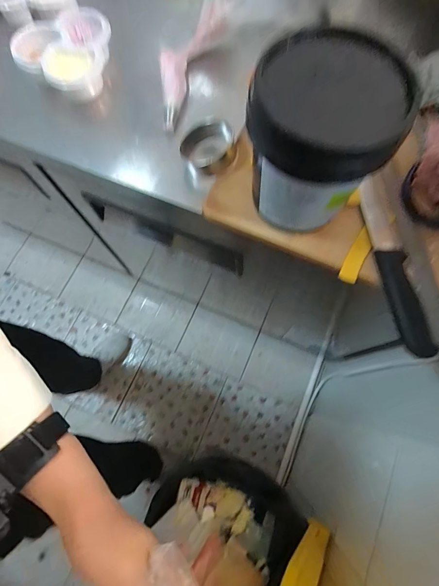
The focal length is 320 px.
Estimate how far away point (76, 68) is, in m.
0.45
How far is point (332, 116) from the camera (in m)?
0.27
